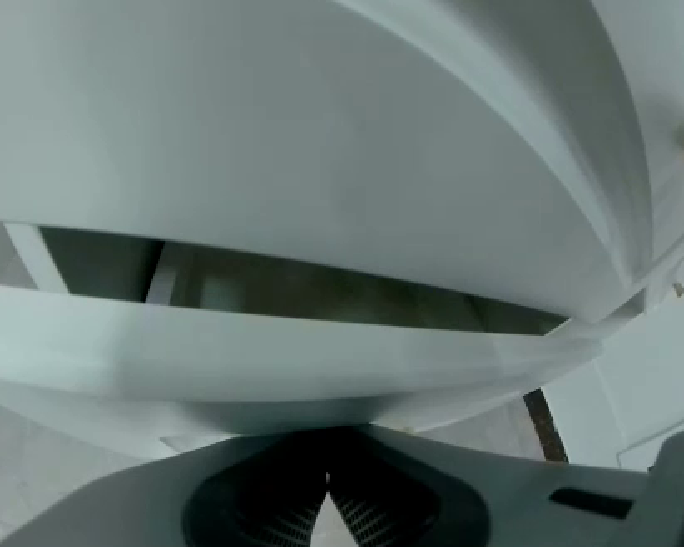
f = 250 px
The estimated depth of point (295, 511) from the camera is 7 cm.
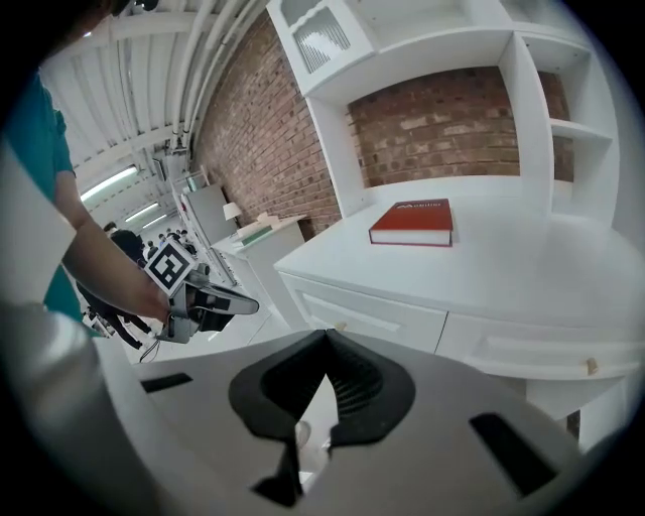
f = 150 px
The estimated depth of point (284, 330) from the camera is 118 cm.
